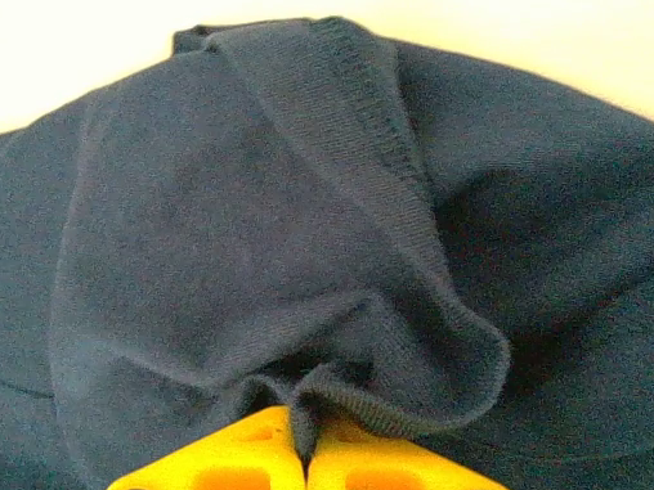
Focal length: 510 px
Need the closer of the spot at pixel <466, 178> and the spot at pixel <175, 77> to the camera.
the spot at pixel <466, 178>
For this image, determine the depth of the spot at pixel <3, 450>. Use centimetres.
16.0 centimeters
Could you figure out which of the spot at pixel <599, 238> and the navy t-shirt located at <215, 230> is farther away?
the navy t-shirt located at <215, 230>
